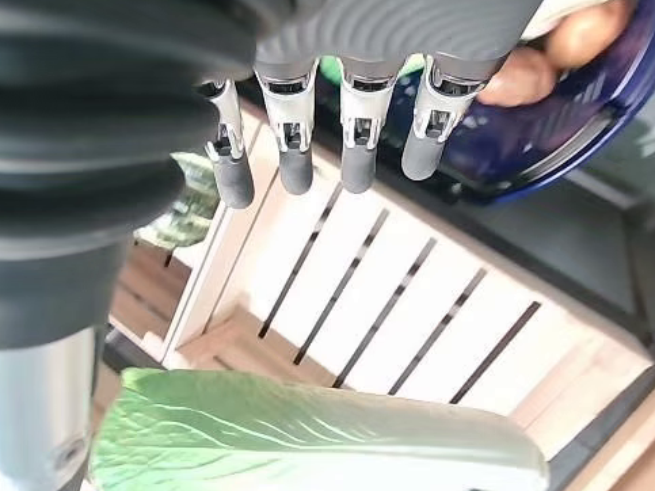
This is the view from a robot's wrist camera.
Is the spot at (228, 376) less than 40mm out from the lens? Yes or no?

No

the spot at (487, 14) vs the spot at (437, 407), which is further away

The spot at (437, 407)

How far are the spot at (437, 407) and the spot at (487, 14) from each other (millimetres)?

92mm

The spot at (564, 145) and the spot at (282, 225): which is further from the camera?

The spot at (282, 225)

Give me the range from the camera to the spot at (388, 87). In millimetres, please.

138mm

